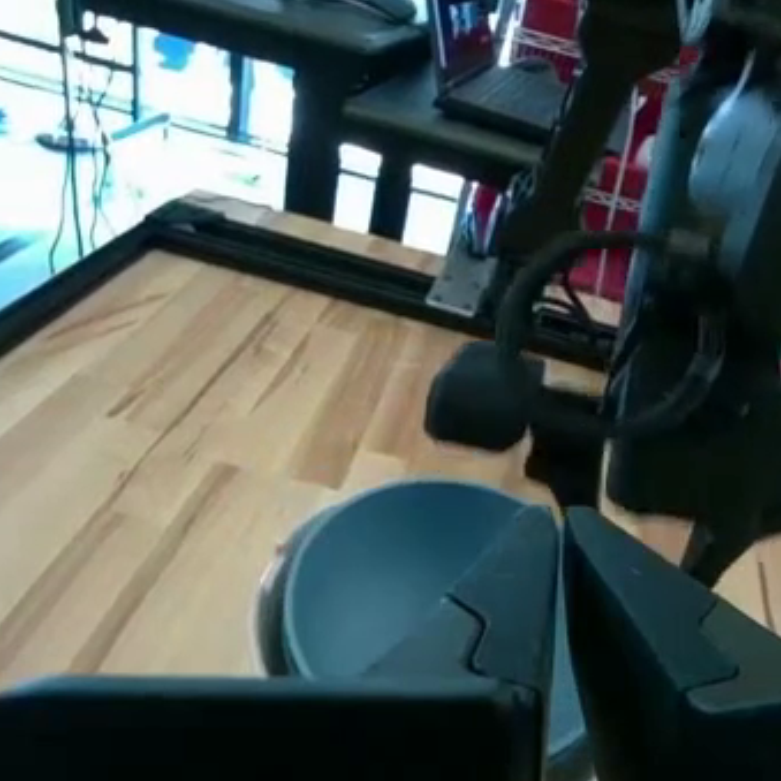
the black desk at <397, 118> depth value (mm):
1005
